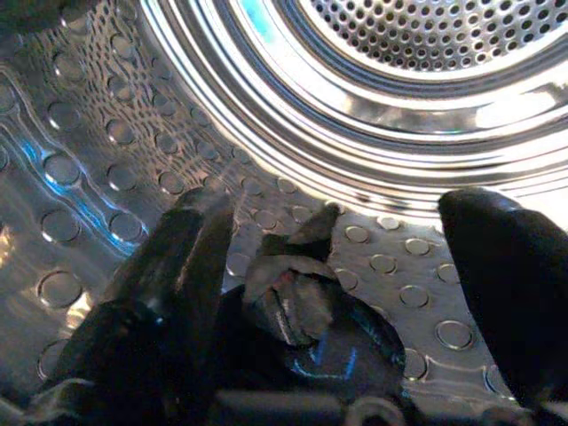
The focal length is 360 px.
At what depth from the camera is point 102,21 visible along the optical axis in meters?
0.329

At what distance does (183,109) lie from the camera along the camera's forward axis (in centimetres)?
39.1

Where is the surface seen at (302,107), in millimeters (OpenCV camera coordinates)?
(23, -119, 425)

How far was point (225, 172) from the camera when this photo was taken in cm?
39.4

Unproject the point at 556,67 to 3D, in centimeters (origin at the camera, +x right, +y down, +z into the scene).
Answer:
(26.2, -13.4, 34.3)

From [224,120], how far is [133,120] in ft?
0.333

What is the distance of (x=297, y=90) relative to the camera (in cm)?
42.1

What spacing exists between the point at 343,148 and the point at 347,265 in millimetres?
148

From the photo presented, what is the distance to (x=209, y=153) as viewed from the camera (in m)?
0.397

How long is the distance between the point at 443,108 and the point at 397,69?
67 millimetres

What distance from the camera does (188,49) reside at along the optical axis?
38.5 centimetres

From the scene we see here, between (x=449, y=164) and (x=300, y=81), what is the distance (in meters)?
0.192

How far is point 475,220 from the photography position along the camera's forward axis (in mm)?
86

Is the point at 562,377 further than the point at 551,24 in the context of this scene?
No

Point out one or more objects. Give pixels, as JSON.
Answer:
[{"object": "crumpled dark garment", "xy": [302, 303]}]

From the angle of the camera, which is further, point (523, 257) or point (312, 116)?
point (312, 116)

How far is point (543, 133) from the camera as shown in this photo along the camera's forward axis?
0.353 metres

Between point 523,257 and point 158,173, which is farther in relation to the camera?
point 158,173
